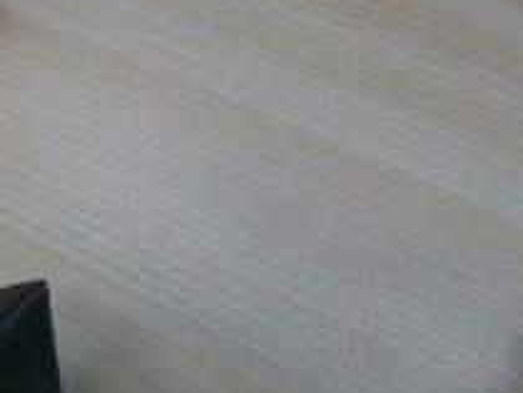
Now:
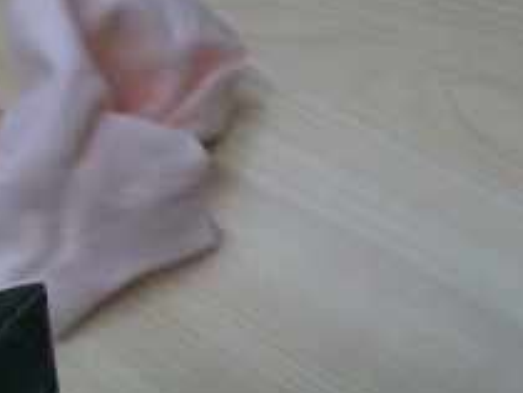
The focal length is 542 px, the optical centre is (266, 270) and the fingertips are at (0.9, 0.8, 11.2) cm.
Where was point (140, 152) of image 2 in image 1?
out of view
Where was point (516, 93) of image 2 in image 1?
out of view
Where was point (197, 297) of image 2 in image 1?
out of view
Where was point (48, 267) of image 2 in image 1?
out of view
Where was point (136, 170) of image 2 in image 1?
out of view
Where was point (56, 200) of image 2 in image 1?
out of view
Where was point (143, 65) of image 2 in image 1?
out of view
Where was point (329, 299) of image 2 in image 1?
[103, 134]
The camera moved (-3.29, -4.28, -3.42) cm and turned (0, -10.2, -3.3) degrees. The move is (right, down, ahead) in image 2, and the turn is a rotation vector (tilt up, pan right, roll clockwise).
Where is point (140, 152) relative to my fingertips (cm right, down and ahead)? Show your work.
Same point in image 1: out of view, so can't triangulate
Estimated depth ≈ 16.2 cm
Right of the camera = (x - centre x) · depth / focal length = (140 - 266) · 16.2 / 542 = -3.8 cm
Down from the camera = (y - centre y) · depth / focal length = (152 - 270) · 16.2 / 542 = -3.5 cm
Offset = (right, down, depth) - fingertips = (-3.8, -3.5, 16.2) - (0.9, 0.8, 11.2) = (-4.7, -4.3, 5.0) cm
Between the fingers? no
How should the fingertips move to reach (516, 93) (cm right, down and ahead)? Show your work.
Same point in image 1: out of view, so can't triangulate
Estimated depth ≈ 19.0 cm
Right of the camera = (x - centre x) · depth / focal length = (516 - 266) · 19.0 / 542 = 8.8 cm
Down from the camera = (y - centre y) · depth / focal length = (93 - 270) · 19.0 / 542 = -6.2 cm
Offset = (right, down, depth) - fingertips = (8.8, -6.2, 19.0) - (0.9, 0.8, 11.2) = (7.9, -7.0, 7.8) cm
Between the fingers? no
